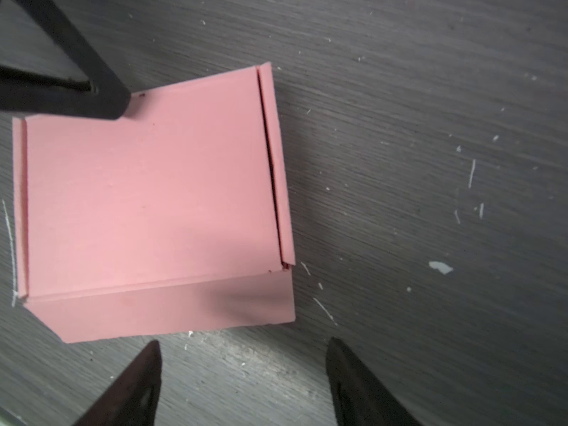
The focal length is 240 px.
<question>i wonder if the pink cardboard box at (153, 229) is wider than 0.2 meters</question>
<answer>No.</answer>
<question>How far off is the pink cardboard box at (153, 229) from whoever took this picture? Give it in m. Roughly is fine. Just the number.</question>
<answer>0.12</answer>
